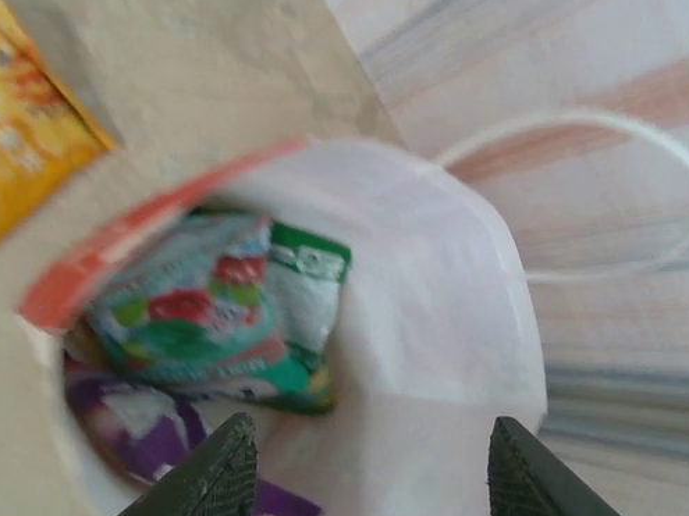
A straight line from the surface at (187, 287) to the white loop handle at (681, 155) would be 359 millimeters long.
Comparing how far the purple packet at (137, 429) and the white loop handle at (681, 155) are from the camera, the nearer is the purple packet.
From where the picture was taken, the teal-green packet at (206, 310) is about 330 millimeters away.
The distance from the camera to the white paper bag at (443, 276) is 299 millimeters.
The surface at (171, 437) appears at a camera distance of 264 millimeters.
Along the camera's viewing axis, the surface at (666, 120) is 384 millimeters out.
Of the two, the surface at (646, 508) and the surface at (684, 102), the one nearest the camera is the surface at (684, 102).
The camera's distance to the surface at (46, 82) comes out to 370 millimeters.
